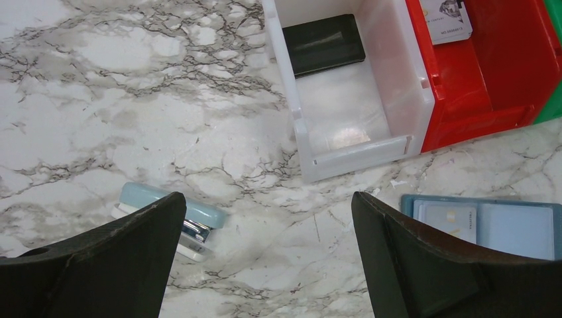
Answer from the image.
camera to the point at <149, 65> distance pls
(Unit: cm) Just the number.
31.3
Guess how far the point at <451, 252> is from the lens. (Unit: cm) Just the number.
7.2
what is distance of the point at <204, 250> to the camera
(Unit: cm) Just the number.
29.9
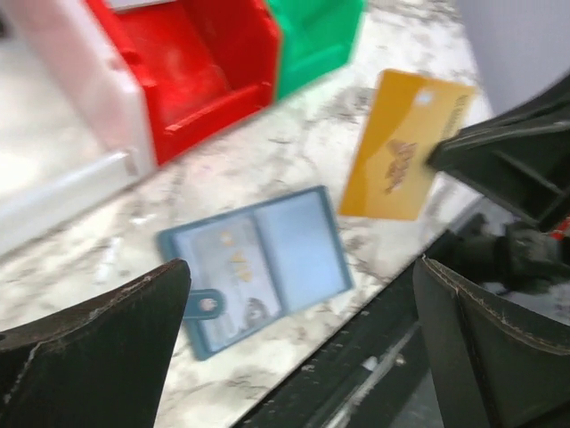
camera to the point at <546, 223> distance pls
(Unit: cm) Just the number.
21.1
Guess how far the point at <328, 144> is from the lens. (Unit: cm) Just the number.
41.0
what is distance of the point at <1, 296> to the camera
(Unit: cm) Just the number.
24.1
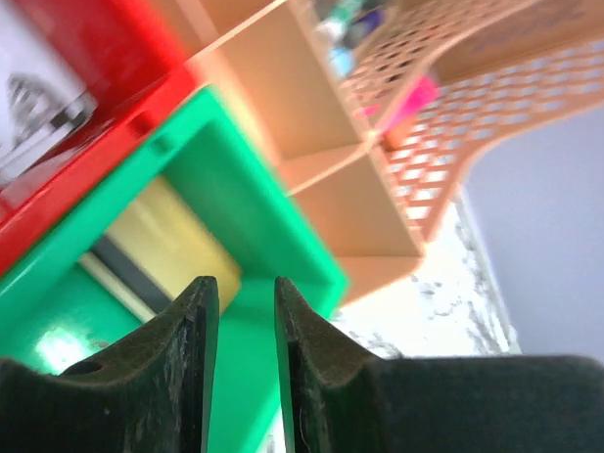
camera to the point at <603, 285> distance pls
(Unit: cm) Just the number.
51.3
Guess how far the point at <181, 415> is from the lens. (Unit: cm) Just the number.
8.3
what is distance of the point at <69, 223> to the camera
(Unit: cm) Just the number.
12.3
